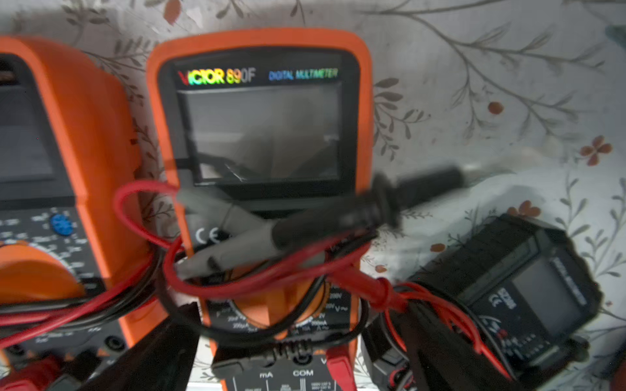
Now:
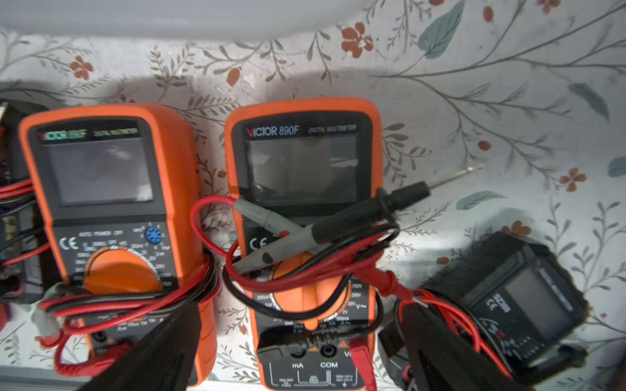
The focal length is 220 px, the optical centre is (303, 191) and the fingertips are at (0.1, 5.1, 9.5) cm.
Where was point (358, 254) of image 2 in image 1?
[338, 248]
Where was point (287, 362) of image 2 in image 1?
[253, 373]
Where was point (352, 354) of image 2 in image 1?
[330, 366]
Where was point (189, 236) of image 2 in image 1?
[117, 225]
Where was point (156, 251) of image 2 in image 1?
[70, 246]
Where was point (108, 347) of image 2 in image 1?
[29, 361]
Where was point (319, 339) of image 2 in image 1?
[288, 350]
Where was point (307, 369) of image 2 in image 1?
[277, 378]
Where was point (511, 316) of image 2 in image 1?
[516, 312]
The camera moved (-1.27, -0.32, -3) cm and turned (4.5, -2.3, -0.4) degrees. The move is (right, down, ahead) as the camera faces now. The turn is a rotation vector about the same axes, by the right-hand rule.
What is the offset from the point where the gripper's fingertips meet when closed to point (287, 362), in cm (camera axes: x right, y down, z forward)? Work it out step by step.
Same point in image 1: (253, 373)
Lens distortion: small
With the camera's turn undone = (253, 373) rotated by (-4.5, 2.3, 0.4) degrees = (258, 402)
Parallax in y = 402 - 362 = 40 px
Pixels from centre = 402 - 191 = 211 px
Depth = (focal length * move down - pixels from centre * move ahead) / parallax = (220 * (-0.32) - 211 * (-3)) / 40 = (-70.4 - (-633)) / 40 = 562.6 / 40 = 14.1 cm
Right of the camera ≈ -1.1 cm
Down from the camera ≈ 10.3 cm
Offset = (right, down, depth) - fingertips = (-1.1, 10.3, 14.1) - (0.1, 5.1, 9.5) = (-1.2, 5.2, 4.6) cm
Between the fingers? no
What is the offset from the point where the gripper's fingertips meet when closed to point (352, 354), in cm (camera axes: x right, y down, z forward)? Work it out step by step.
Same point in image 1: (330, 366)
Lens distortion: small
With the camera's turn undone = (330, 366) rotated by (-4.5, 2.3, 0.4) degrees = (340, 398)
Parallax in y = 398 - 354 = 44 px
Pixels from centre = 398 - 191 = 207 px
Depth = (focal length * move down - pixels from centre * move ahead) / parallax = (220 * (-0.32) - 207 * (-3)) / 44 = (-70.4 - (-621)) / 44 = 550.6 / 44 = 12.5 cm
Right of the camera ≈ 2.8 cm
Down from the camera ≈ 8.7 cm
Offset = (right, down, depth) - fingertips = (2.8, 8.7, 12.5) - (0.1, 5.1, 9.5) = (2.7, 3.6, 3.0) cm
Between the fingers? no
